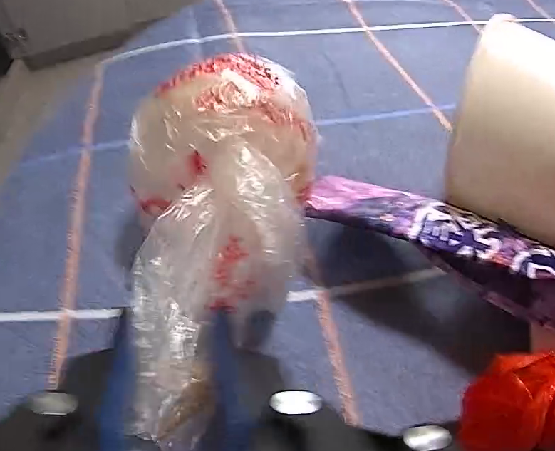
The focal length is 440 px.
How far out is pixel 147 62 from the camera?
251mm

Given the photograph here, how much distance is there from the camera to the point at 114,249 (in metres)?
0.158

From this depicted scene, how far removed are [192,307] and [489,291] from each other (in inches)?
3.61

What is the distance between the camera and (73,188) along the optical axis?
7.05 inches

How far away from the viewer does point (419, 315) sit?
0.144 metres

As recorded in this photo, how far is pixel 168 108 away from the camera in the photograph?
0.123 meters

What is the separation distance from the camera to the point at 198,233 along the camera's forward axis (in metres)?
0.109

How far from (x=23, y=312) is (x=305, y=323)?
0.100m

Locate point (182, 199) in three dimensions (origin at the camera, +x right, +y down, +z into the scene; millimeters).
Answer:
(-25, -7, 116)

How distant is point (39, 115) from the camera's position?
4.180ft

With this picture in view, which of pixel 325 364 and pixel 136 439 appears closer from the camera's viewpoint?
pixel 136 439

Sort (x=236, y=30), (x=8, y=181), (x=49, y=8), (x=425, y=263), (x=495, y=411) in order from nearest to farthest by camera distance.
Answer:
(x=495, y=411)
(x=425, y=263)
(x=8, y=181)
(x=236, y=30)
(x=49, y=8)

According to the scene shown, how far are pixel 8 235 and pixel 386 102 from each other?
7.70 inches

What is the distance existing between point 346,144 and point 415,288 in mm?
79

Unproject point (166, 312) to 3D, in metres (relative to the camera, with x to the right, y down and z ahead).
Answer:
(-0.027, 0.022, 0.105)

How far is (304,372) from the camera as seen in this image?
5.15 inches

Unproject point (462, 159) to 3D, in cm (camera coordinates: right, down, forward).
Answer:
(5.6, -1.9, 12.3)

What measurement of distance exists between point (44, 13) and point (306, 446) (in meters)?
1.733

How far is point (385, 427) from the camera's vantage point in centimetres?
11.9

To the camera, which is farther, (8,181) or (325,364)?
(8,181)

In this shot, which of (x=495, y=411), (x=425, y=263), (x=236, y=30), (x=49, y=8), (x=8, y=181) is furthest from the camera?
(x=49, y=8)

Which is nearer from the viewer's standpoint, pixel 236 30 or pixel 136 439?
pixel 136 439

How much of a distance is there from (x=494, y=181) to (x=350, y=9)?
222 millimetres
